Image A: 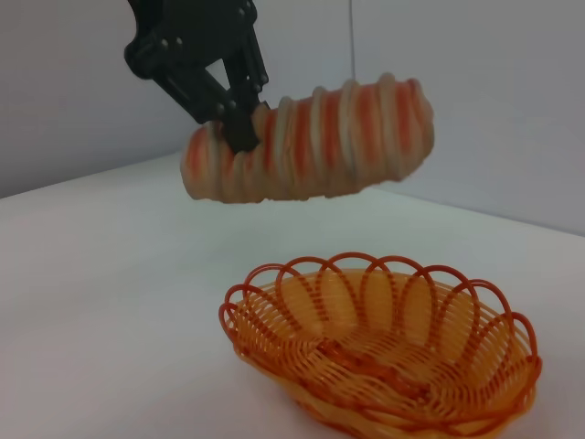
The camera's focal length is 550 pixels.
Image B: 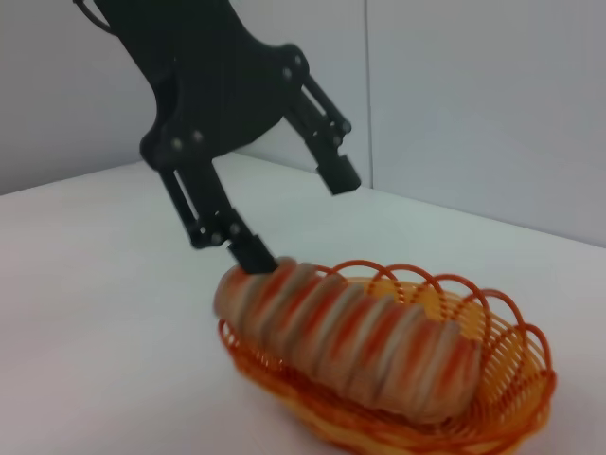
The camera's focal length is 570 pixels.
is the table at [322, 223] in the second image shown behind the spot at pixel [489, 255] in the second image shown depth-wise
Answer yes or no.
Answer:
yes
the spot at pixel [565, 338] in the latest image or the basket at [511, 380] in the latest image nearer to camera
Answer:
That would be the basket at [511, 380] in the latest image.
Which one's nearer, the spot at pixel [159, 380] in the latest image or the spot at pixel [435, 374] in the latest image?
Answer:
That's the spot at pixel [435, 374] in the latest image.
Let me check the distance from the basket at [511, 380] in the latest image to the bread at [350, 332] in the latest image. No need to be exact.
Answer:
Best guess: 9 centimeters.
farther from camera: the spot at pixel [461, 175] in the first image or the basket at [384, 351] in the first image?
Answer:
The spot at pixel [461, 175] in the first image is further away.
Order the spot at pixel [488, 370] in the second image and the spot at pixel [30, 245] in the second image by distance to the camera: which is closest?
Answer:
The closer one is the spot at pixel [488, 370] in the second image.
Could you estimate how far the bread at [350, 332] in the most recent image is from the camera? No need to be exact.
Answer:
Roughly 28 centimeters.
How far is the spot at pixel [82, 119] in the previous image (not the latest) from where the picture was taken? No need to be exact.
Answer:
Somewhere near 90 centimeters.
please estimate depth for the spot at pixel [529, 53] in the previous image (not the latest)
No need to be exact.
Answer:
It's 48 centimeters away.
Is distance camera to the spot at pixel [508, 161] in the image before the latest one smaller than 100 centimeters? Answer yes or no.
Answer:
yes
